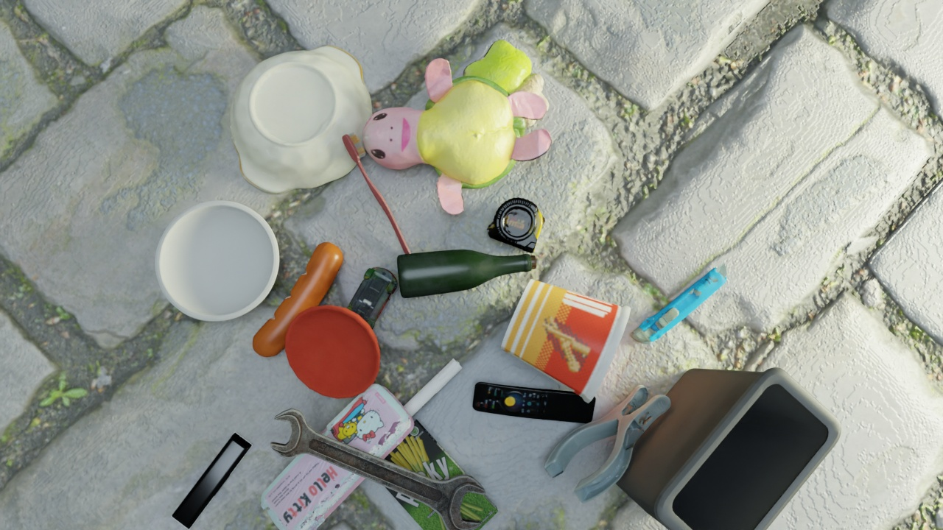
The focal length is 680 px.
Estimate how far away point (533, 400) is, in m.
0.837
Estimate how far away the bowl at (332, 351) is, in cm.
82.2
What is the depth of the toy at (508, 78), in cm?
88.7
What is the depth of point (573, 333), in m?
0.755
